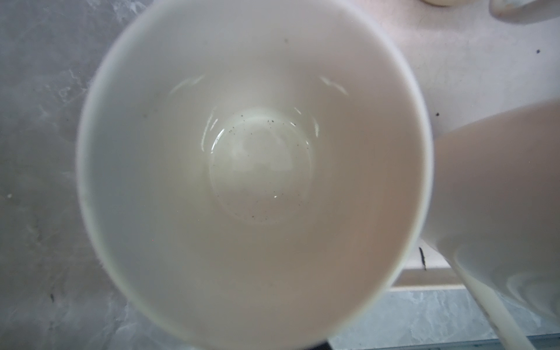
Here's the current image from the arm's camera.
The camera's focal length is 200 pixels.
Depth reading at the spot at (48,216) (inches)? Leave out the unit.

5.1

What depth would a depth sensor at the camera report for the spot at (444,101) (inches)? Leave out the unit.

5.6

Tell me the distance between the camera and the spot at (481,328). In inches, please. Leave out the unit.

5.9

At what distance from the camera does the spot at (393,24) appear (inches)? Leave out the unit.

5.5

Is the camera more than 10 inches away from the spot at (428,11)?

no

